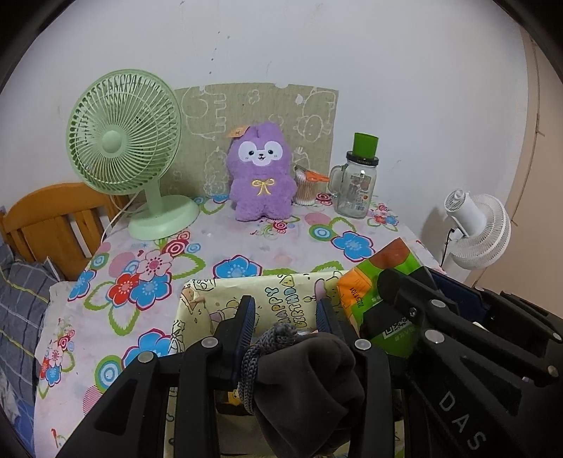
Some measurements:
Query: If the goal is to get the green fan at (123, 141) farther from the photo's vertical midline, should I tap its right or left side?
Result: Right.
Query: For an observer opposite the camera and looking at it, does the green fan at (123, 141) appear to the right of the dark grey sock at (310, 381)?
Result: Yes.
